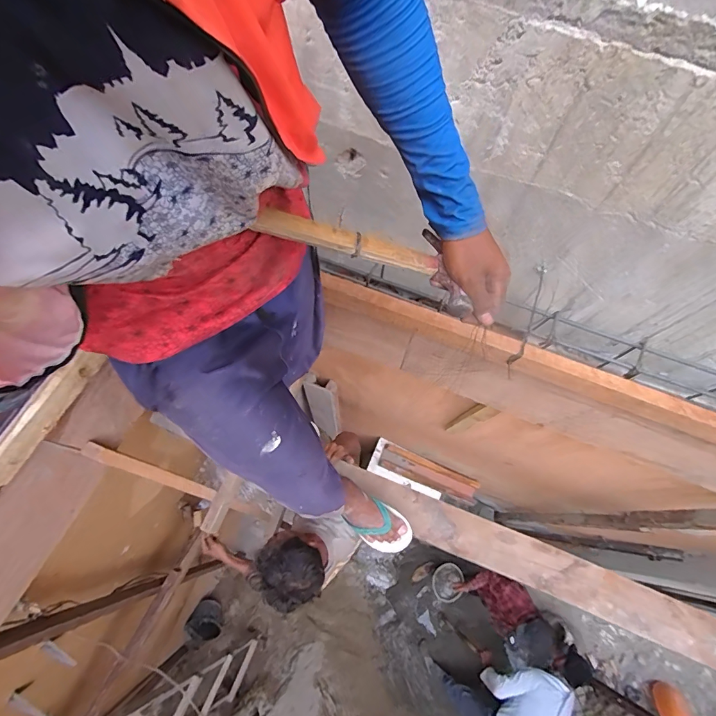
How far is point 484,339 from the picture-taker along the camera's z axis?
0.704 metres

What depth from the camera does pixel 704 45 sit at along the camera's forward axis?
0.425 metres

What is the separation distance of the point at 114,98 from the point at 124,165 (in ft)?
0.145

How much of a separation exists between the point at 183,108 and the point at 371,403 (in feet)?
5.659

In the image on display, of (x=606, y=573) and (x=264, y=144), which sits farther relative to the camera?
(x=606, y=573)

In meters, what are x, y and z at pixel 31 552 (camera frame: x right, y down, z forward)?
(-0.635, 0.379, 0.776)

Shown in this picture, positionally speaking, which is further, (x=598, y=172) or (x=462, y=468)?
(x=462, y=468)

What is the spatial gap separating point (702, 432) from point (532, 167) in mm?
542

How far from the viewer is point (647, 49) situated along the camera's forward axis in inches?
17.33

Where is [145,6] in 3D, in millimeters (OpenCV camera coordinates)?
(-81, -135, 153)

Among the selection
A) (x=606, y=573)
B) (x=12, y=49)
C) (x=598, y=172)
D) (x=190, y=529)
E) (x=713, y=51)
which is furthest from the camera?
(x=190, y=529)

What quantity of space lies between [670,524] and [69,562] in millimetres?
2227

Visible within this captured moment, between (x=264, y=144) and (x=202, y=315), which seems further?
(x=202, y=315)

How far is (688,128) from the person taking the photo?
481 mm

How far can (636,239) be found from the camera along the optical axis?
63.3 centimetres

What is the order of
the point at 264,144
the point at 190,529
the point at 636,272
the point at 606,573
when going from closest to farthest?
1. the point at 264,144
2. the point at 636,272
3. the point at 606,573
4. the point at 190,529

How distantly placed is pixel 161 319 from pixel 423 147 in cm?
34.6

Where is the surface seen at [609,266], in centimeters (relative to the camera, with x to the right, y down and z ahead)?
(44.1, -16.1, 70.0)

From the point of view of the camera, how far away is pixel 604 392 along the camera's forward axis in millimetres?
716

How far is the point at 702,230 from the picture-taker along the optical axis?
22.75 inches

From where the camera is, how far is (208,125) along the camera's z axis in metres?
0.215

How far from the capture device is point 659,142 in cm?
50.6

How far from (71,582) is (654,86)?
6.922ft
